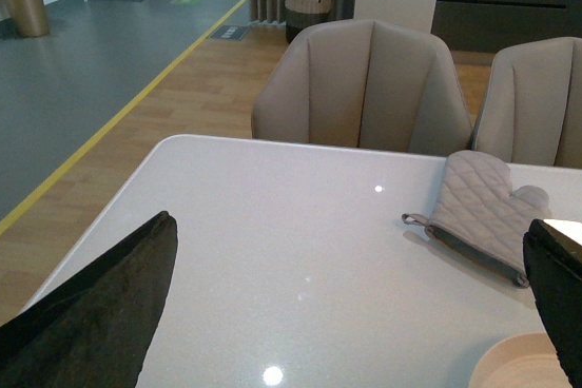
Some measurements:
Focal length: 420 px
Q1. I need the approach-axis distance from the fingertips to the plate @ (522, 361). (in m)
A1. 0.181 meters from the fingertips.

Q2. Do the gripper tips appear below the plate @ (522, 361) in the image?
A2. No.

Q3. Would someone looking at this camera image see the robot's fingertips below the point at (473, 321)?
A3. No.

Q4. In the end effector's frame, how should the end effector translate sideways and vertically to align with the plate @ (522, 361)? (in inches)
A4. You'd move 8.3 inches right and 13.5 inches down.

